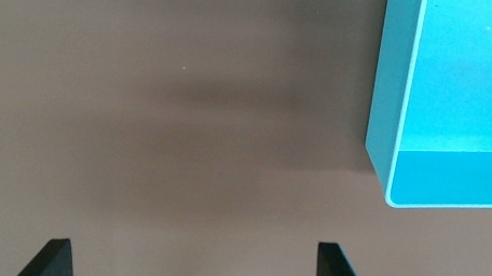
If I'm looking through this camera, how far away is the box at (468, 126)?
A: 19.3 inches
B: 11.1 inches
C: 33.6 inches
-> A
The box at (468, 126) sideways from the fingers: how far?
A: 11.8 inches left
B: 11.8 inches right
-> B
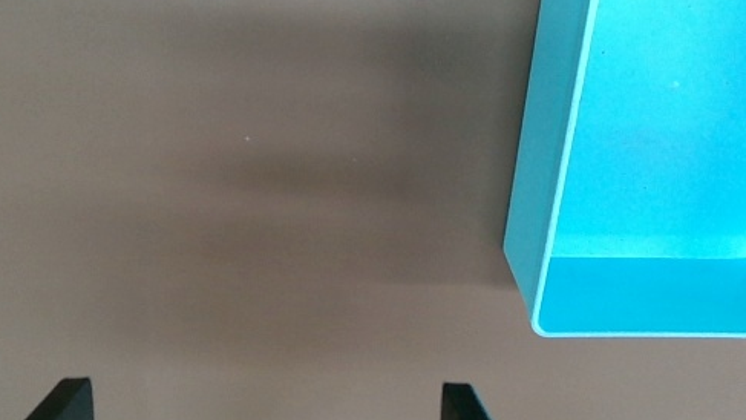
If I'm looking through this camera, how far away is the box at (653, 226)?
A: 19.5 inches
B: 33.4 inches
-> A
The box at (653, 226) sideways from the fingers: how far?
A: 11.9 inches right
B: 11.9 inches left
-> A
